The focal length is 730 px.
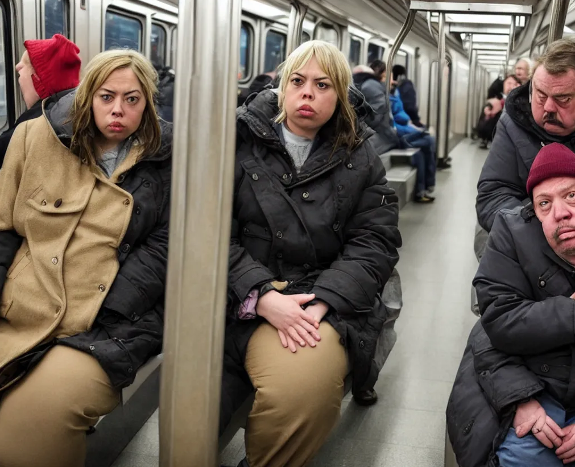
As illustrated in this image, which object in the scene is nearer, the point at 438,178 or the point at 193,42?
the point at 193,42

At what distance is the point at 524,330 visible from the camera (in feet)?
6.10

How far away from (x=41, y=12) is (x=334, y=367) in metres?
2.79

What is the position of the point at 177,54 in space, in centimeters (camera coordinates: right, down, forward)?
(-20, -33, 133)

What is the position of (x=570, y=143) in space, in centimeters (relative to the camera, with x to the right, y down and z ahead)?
(92, -29, 238)

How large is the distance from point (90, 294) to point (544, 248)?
1.28 m

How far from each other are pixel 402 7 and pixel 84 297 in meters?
3.83

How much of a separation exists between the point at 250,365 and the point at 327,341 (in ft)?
0.78

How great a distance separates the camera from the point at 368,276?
2297 millimetres

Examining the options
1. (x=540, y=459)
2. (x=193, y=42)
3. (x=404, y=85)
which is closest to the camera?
(x=193, y=42)

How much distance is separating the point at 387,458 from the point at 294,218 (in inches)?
37.6

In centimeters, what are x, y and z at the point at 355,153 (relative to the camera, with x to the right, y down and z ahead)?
(22, -26, 239)

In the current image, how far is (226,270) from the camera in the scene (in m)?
1.44

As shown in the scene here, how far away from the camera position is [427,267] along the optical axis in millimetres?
5209

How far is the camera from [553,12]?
9.50 feet

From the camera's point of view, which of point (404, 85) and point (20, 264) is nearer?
point (20, 264)

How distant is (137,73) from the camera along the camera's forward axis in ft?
7.29

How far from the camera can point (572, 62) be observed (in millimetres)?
2257

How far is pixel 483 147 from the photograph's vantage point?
51.8 feet

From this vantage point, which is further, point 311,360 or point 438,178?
point 438,178

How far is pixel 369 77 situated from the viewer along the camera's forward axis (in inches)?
293

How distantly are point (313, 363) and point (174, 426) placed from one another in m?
0.72

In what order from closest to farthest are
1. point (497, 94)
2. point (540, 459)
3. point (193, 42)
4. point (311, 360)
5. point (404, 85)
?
1. point (193, 42)
2. point (540, 459)
3. point (311, 360)
4. point (404, 85)
5. point (497, 94)
